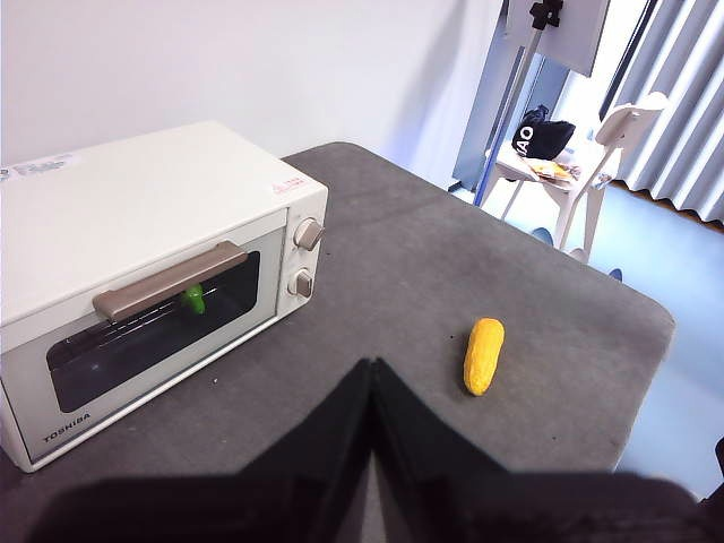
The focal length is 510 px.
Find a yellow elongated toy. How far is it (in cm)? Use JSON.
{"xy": [484, 355], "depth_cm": 66.5}
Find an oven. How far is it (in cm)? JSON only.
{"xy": [148, 272], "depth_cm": 43.6}
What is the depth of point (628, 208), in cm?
330.1
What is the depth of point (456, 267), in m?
0.88
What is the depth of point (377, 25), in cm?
112.1
